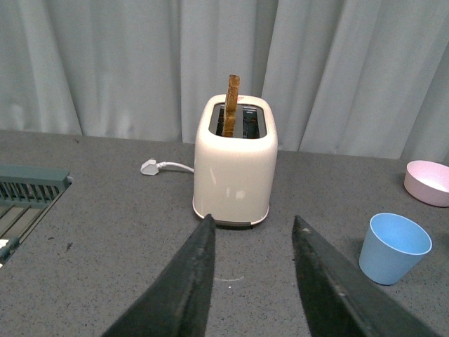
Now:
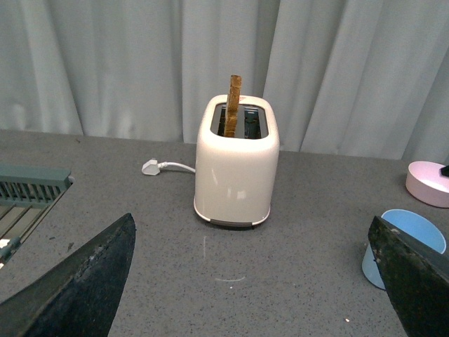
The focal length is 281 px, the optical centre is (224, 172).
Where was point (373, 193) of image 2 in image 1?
[372, 192]
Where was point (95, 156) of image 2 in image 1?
[94, 156]
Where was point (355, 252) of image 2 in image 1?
[353, 251]
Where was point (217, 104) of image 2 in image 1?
[215, 104]
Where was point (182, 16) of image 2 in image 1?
[180, 16]
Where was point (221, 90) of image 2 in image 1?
[219, 90]
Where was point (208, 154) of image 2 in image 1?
[207, 154]
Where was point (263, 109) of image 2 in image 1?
[261, 108]
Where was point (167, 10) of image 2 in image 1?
[165, 10]
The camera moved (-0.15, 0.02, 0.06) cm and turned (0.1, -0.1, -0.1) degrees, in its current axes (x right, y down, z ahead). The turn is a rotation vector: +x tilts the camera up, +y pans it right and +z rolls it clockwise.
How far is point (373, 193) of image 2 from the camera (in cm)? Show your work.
Same point in image 1: (372, 192)
Lens distortion: small
With the camera's turn undone = (372, 192) rotated by (-0.1, 0.1, 0.1) degrees = (373, 193)
Parallax in x = 373 - 373 = 0 px, too small to triangulate
Depth by eye ≈ 59.7 cm
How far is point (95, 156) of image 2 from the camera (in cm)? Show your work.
Same point in image 1: (94, 156)
Lens distortion: small
With the camera's turn undone = (94, 156) rotated by (-0.1, 0.1, 0.1) degrees = (95, 156)
Parallax in x = 95 - 95 = 0 px, too small to triangulate
Depth by eye ≈ 65.8 cm
